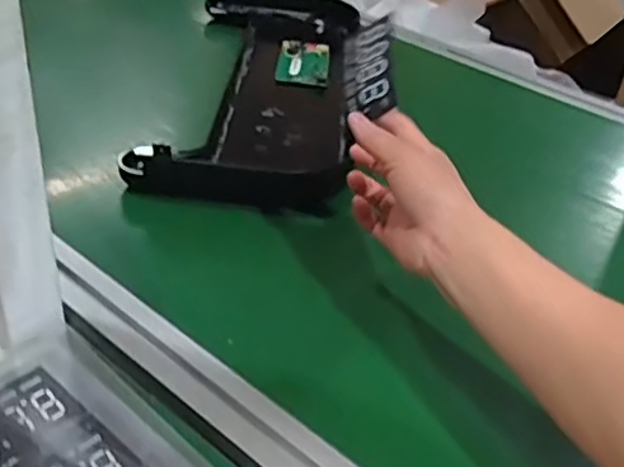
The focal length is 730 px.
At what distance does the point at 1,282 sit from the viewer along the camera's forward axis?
0.433m

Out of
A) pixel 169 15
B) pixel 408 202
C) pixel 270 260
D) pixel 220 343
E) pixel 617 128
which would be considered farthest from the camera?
pixel 169 15

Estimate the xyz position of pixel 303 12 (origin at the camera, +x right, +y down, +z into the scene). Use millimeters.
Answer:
(-12, -304, 997)

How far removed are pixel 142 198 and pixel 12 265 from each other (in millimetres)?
210

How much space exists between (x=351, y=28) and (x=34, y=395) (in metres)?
0.686

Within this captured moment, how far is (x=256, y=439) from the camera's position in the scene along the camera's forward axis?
43.3cm

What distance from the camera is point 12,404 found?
427 millimetres

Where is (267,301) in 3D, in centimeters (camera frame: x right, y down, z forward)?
(-3.3, 5.1, 54.1)

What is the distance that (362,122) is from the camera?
485mm

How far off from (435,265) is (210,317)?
17.3cm

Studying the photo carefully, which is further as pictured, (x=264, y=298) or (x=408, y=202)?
(x=264, y=298)

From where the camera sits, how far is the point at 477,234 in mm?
424

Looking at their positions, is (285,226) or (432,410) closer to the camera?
(432,410)

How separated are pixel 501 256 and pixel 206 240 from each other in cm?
27.1

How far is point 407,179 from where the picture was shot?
1.486ft

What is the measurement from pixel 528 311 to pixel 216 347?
214mm

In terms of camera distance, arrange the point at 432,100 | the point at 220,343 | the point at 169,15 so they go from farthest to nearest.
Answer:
the point at 169,15
the point at 432,100
the point at 220,343

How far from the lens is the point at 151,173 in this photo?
0.616 metres

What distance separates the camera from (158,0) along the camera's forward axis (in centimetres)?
148.7

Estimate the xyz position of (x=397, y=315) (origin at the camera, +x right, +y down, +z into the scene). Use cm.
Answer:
(6.3, 6.1, 53.8)

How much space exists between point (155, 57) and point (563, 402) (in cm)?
139.4

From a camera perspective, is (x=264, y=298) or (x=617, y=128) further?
(x=617, y=128)

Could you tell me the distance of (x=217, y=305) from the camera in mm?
529
